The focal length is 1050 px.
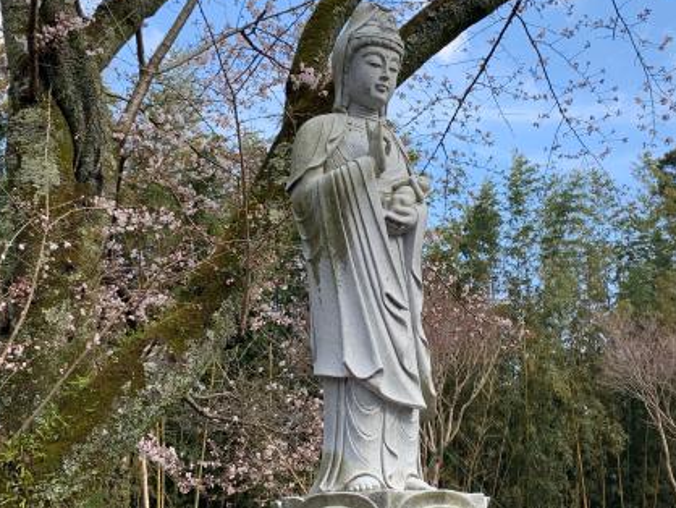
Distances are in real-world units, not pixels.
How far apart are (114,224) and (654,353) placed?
9.33 m

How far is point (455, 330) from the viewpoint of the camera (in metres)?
13.3

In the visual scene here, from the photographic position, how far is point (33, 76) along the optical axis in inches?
242

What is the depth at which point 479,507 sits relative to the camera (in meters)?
3.75

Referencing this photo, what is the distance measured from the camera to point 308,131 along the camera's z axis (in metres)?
4.38

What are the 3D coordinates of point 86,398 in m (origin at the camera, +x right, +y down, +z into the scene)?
(-1.28, 0.74, 5.41)

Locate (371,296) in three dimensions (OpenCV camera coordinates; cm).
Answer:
(13, 17, 413)

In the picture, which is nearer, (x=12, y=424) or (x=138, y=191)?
(x=12, y=424)

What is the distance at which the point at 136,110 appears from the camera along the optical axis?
6.25 m

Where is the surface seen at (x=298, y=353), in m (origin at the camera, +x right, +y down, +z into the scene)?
(-0.46, 1.17, 12.36)

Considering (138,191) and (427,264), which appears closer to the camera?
(138,191)

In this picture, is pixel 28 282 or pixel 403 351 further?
pixel 28 282

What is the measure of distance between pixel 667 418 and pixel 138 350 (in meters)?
10.6

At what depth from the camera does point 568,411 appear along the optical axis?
15.8 meters

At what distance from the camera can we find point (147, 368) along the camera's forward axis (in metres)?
5.37

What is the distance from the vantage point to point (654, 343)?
14535 mm

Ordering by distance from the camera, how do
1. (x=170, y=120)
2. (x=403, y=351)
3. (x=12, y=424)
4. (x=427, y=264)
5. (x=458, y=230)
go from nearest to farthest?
(x=403, y=351), (x=12, y=424), (x=170, y=120), (x=427, y=264), (x=458, y=230)

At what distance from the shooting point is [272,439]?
8167 millimetres

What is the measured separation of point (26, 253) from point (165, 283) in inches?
74.2

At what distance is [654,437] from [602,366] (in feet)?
7.67

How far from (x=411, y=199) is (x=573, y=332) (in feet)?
42.1

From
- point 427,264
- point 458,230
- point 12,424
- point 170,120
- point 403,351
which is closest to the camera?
point 403,351

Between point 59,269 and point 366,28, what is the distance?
2581 mm
